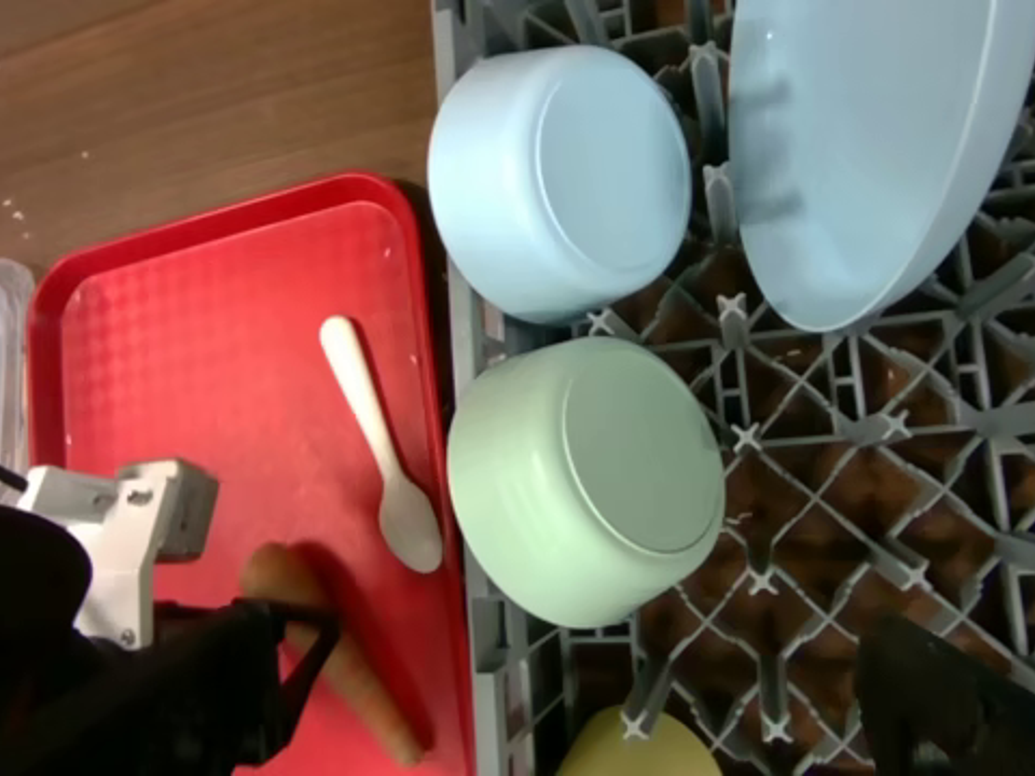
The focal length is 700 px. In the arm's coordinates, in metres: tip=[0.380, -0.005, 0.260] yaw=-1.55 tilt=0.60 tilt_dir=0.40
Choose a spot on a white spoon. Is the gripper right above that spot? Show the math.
White spoon: at (412, 535)
Where the gripper would land: (669, 536)
Error right in the image ≈ -0.149 m
Error up in the image ≈ -0.013 m
Image right, in the arm's axes = (cos(yaw), sin(yaw)) = (cos(-1.55), sin(-1.55)) = (0.021, -1.000)
Image up, in the arm's axes = (-sin(yaw), cos(yaw)) = (1.000, 0.021)
Move = error right × image right + error up × image up = -0.149 × (0.021, -1.000) + (-0.013) × (1.000, 0.021) = (-0.016, 0.149) m
Goal = tip + move = (0.380, -0.005) + (-0.016, 0.149) = (0.364, 0.144) m
Distance to move = √((-0.016)² + 0.149²) = 0.150 m
Lined up (within 0.02 m)? 0.150 ≥ 0.02, so no
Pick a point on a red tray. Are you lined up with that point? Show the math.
Red tray: at (177, 365)
Where the gripper would land: (669, 536)
Error right in the image ≈ -0.323 m
Error up in the image ≈ 0.090 m
Image right, in the arm's axes = (cos(yaw), sin(yaw)) = (cos(-1.55), sin(-1.55)) = (0.021, -1.000)
Image up, in the arm's axes = (-sin(yaw), cos(yaw)) = (1.000, 0.021)
Move = error right × image right + error up × image up = -0.323 × (0.021, -1.000) + 0.090 × (1.000, 0.021) = (0.083, 0.325) m
Goal = tip + move = (0.380, -0.005) + (0.083, 0.325) = (0.463, 0.320) m
Distance to move = √(0.083² + 0.325²) = 0.335 m
Lined up (within 0.02 m)? 0.335 ≥ 0.02, so no
